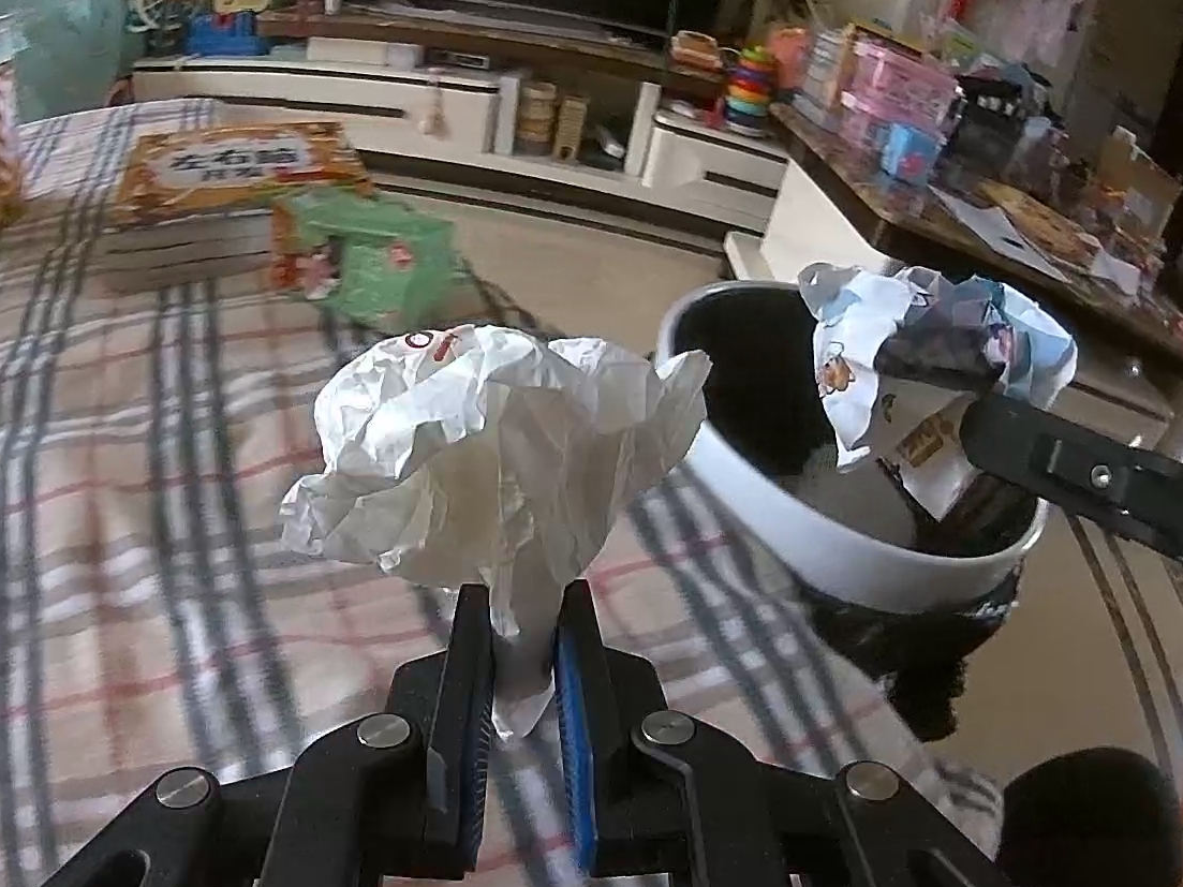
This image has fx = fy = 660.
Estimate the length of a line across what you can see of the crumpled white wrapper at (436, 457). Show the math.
Physical size ≈ 5.5 cm
Opposite edges: (319, 394), (602, 547)
Size in the image = √((602 − 319)² + (547 − 394)²) = 322 px
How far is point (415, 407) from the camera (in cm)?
9.6
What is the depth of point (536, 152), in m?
1.617
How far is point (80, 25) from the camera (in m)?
1.256
